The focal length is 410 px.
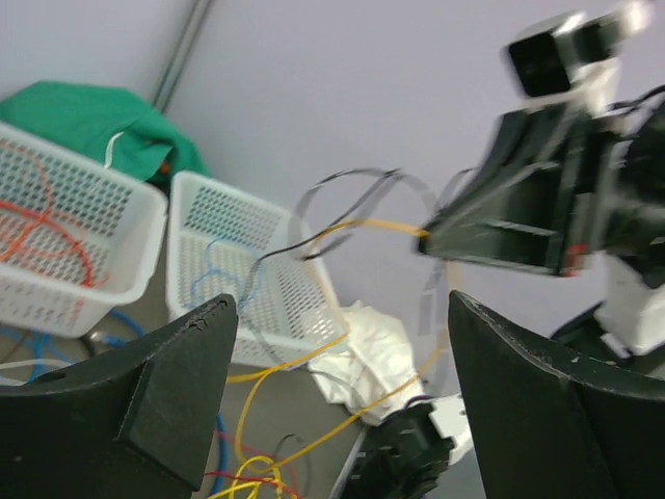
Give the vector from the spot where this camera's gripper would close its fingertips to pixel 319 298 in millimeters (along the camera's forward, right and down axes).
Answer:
(527, -31, 62)

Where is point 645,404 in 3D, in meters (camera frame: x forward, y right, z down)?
(0.051, 0.039, 0.020)

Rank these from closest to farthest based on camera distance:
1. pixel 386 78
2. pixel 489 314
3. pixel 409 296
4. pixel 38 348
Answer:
pixel 489 314, pixel 38 348, pixel 386 78, pixel 409 296

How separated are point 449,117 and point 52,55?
650mm

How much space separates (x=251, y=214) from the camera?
0.777 meters

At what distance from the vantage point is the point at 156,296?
589 millimetres

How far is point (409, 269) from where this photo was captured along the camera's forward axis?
77.9cm

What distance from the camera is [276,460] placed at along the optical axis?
1.651ft

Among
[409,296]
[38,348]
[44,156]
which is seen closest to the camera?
[38,348]

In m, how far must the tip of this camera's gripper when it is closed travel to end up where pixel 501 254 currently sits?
0.128

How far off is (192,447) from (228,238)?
69.9cm

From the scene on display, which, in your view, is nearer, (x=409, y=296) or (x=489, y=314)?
(x=489, y=314)

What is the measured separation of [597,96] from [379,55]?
53.0 centimetres

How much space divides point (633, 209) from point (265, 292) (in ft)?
1.922

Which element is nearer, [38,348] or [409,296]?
[38,348]

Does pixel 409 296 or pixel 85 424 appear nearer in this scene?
pixel 85 424

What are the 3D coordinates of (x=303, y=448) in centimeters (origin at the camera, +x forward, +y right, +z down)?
(53.9, -4.5, 26.5)

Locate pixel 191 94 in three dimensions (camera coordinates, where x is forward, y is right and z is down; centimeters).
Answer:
(84.9, -30.8, -32.8)

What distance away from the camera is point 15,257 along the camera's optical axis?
0.495 m

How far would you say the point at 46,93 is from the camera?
0.631 m

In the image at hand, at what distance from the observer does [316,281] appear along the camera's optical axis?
69.9 cm

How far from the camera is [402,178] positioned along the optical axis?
0.741 m

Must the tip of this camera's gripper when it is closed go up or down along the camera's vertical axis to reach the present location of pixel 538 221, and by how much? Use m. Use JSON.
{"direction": "up", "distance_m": 0.036}

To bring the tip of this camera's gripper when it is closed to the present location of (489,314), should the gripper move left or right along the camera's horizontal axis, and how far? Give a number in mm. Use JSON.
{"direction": "right", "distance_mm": 43}

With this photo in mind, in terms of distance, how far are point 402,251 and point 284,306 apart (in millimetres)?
245

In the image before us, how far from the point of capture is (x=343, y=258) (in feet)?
2.694

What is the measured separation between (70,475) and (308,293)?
63.9 centimetres
